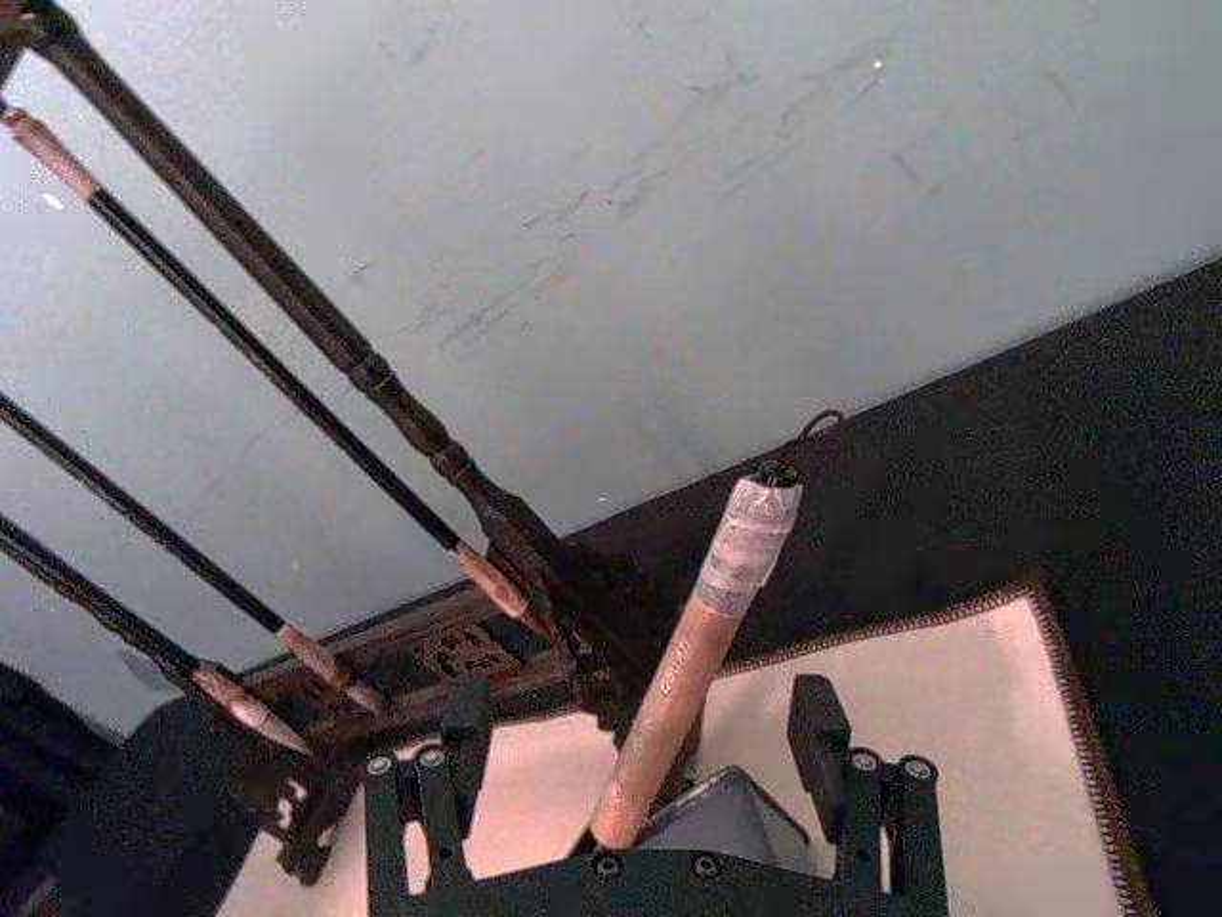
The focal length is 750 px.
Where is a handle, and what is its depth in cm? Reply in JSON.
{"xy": [707, 612], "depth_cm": 17.7}
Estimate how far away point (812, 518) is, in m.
0.383
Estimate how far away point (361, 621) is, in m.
0.672
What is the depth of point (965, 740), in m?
0.250
